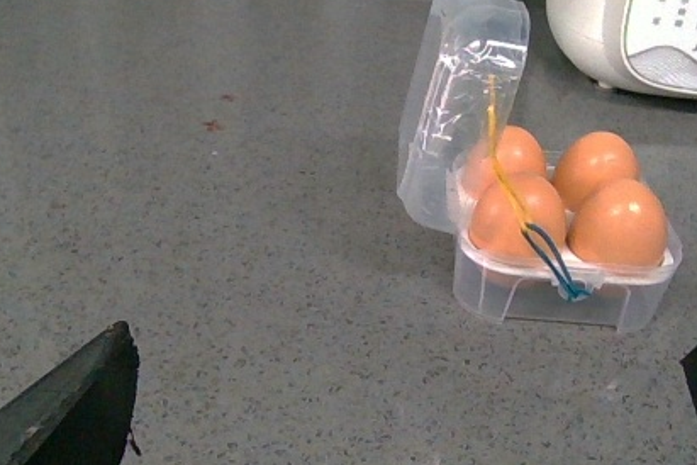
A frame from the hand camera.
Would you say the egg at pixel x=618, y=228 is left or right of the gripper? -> right
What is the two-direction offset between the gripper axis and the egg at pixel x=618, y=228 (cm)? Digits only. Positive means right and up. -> [10.7, -8.5]
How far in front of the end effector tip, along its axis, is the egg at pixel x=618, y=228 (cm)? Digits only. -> 17.0
